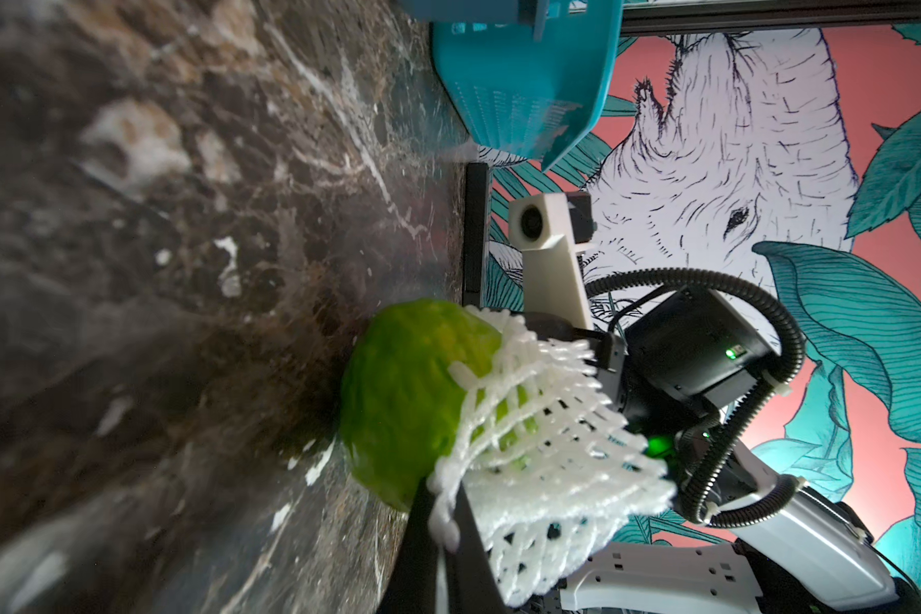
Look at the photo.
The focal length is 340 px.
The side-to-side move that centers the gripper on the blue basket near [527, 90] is 5.6 cm right.
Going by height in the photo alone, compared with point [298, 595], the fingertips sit higher.
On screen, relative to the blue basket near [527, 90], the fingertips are lower.
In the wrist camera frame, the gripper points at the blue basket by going up.
